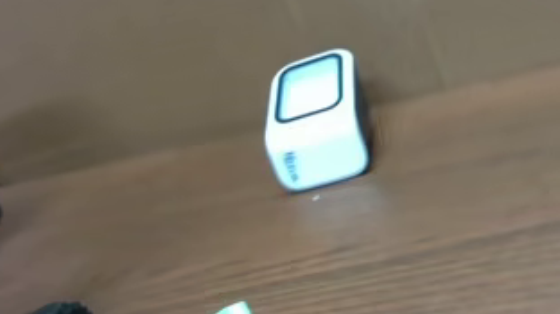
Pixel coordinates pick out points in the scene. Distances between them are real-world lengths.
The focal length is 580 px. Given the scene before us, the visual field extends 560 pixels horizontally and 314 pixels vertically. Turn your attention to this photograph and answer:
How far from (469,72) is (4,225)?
639 mm

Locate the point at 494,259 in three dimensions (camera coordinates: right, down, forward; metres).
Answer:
(0.140, 0.067, 0.366)

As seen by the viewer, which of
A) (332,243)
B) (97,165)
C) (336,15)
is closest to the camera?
(332,243)

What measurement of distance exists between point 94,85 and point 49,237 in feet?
0.713

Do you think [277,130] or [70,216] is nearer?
[277,130]

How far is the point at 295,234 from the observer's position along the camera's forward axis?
1.641ft

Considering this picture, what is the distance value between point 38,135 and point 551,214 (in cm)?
78.1

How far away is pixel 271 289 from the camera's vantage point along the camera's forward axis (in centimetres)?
44.9

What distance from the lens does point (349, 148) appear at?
524 millimetres

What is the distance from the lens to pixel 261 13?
67.0cm

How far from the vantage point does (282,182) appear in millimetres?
562

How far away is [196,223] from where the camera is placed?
59.9 cm

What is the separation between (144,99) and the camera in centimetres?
81.3

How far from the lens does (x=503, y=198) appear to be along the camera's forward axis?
41.6 cm

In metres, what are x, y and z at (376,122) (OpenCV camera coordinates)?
(0.106, -0.037, 0.627)

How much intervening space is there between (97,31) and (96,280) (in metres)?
0.344

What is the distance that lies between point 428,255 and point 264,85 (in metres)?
0.378

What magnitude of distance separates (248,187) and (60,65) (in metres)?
0.377

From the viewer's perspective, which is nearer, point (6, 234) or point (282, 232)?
point (282, 232)

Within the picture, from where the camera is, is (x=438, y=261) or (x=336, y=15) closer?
(x=438, y=261)

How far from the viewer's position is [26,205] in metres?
0.889

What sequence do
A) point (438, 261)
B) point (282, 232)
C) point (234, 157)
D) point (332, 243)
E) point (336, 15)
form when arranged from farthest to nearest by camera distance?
1. point (234, 157)
2. point (336, 15)
3. point (282, 232)
4. point (332, 243)
5. point (438, 261)

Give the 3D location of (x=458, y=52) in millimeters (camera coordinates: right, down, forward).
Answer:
(192, -111, 598)
